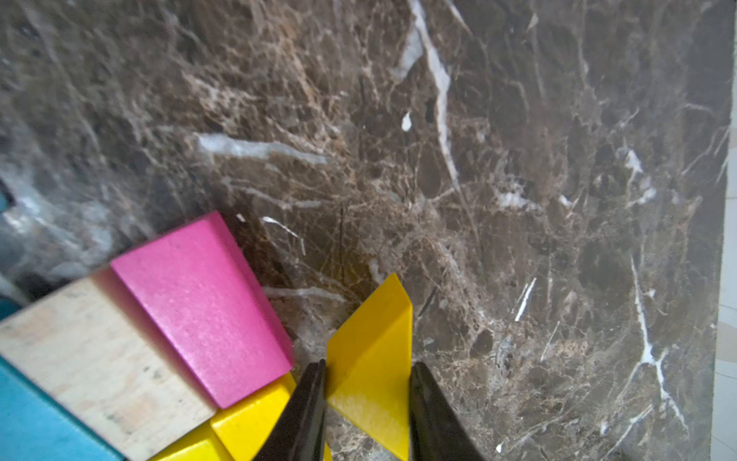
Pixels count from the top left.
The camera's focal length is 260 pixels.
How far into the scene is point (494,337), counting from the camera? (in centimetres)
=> 15cm
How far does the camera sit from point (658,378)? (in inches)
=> 9in
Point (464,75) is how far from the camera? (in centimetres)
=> 11cm
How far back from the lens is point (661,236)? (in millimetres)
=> 179mm
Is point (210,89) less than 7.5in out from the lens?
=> Yes
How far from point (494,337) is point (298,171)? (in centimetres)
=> 14cm
